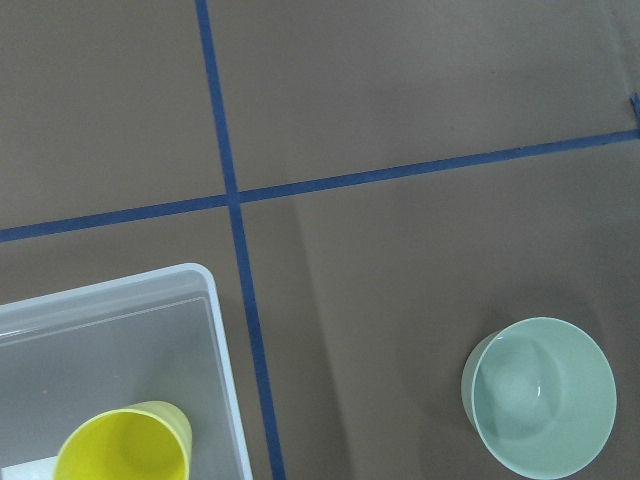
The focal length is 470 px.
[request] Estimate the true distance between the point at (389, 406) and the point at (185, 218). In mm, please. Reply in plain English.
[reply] The real-world distance between the point at (389, 406) and the point at (185, 218) is approximately 228 millimetres.
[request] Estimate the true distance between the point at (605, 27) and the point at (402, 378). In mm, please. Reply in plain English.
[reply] The real-world distance between the point at (605, 27) and the point at (402, 378) is approximately 400 millimetres.
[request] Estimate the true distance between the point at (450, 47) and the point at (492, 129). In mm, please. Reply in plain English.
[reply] The real-world distance between the point at (450, 47) and the point at (492, 129) is approximately 87 millimetres.
